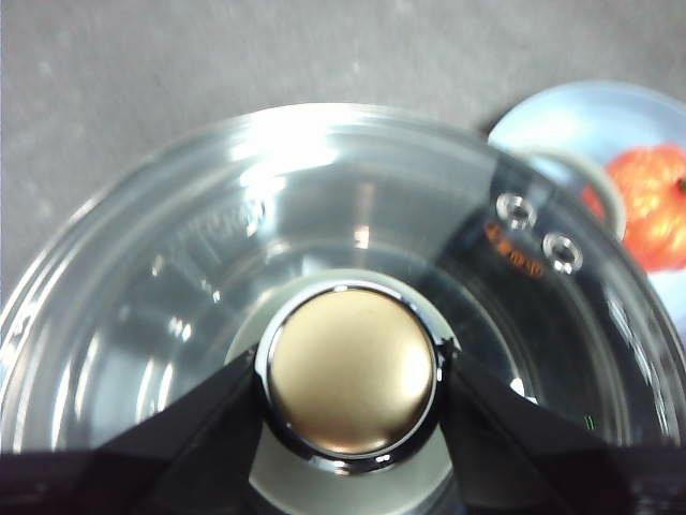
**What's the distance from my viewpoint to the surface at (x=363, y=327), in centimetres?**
10.9 centimetres or so.

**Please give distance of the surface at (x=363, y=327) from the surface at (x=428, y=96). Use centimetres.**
The distance is about 31.8 centimetres.

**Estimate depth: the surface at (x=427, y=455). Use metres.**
0.122 metres, roughly.

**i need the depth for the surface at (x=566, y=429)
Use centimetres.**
The camera is 8.5 centimetres from the surface at (x=566, y=429).

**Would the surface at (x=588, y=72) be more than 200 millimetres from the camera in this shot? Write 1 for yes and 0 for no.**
1

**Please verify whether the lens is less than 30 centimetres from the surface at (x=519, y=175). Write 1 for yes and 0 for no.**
1

